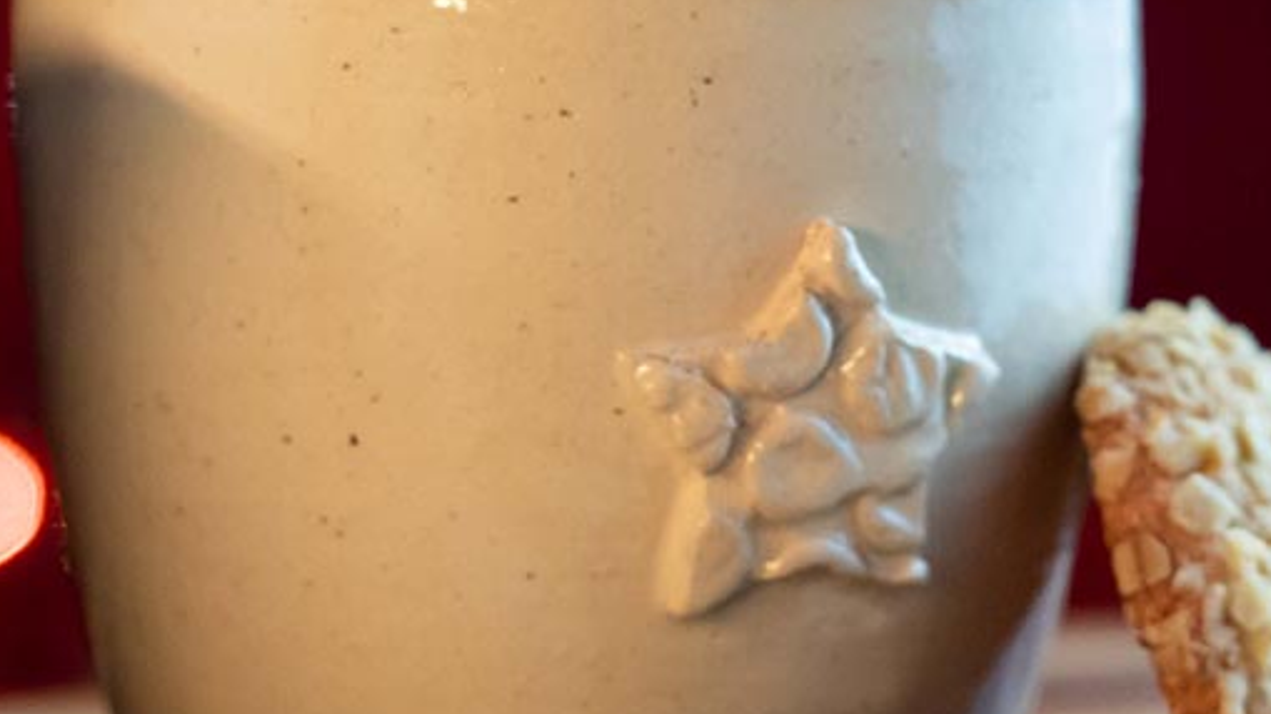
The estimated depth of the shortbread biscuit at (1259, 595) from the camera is 398 millimetres.
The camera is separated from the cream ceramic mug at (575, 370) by 394 millimetres.
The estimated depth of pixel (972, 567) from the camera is 413 millimetres.
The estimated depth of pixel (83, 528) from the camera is 422 millimetres.
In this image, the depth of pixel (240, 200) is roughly 399 millimetres.
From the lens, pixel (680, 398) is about 394 millimetres away.
